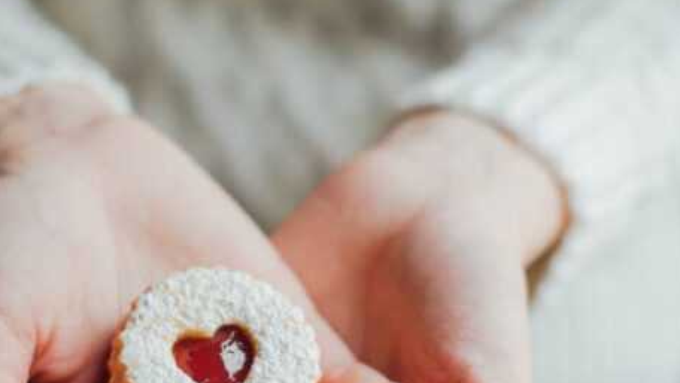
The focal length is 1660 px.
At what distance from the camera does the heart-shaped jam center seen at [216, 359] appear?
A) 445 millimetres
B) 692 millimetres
A)
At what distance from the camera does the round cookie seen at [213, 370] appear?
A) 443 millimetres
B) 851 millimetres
A)
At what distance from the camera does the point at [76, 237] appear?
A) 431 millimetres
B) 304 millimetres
A)
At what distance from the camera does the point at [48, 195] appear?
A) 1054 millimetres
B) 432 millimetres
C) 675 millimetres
B)
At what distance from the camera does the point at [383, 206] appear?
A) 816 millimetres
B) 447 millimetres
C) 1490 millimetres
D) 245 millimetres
B)
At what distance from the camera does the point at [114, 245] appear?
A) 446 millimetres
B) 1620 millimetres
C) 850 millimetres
A)
